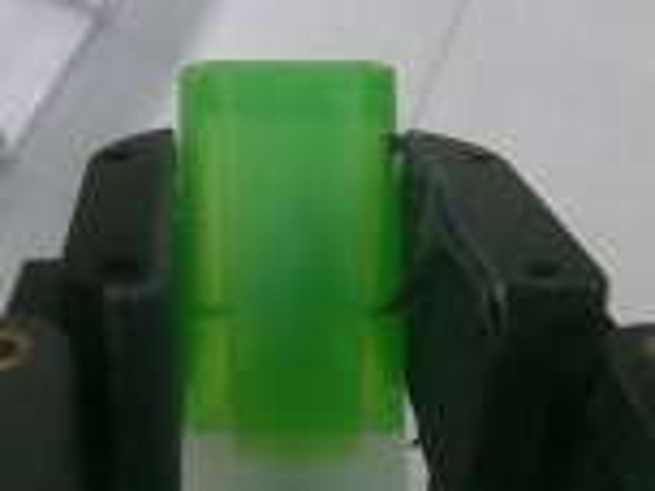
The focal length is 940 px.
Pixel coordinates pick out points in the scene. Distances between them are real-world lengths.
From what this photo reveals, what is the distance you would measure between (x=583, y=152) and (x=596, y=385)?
135mm

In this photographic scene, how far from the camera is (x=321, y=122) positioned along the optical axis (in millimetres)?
99

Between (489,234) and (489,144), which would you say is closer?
(489,234)

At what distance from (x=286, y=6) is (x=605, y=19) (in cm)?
7.3

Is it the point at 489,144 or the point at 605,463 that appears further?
the point at 489,144

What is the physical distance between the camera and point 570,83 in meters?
0.216

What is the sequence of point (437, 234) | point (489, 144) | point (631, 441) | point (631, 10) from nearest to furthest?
point (631, 441) < point (437, 234) < point (489, 144) < point (631, 10)

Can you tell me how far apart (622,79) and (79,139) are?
12.1 cm

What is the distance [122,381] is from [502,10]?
0.555 feet

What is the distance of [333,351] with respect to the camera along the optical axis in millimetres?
93

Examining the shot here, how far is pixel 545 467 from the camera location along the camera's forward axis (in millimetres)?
86

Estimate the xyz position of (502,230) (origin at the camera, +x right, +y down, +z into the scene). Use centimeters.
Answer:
(1.6, -0.1, 8.8)

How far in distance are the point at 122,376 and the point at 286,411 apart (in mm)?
19

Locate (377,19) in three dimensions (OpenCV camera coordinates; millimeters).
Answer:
(10, -51, 218)

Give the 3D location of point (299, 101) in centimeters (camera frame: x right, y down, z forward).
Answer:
(-0.3, -1.5, 9.9)

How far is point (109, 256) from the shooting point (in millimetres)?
81

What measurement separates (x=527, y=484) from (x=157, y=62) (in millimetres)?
145

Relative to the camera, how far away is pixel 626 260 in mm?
198

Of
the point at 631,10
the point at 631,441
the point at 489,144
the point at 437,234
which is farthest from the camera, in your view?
the point at 631,10

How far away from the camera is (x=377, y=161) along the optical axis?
0.100 meters

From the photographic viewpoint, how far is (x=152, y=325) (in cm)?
7.8

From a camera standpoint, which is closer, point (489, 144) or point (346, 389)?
point (346, 389)

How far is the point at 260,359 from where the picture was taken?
0.300ft
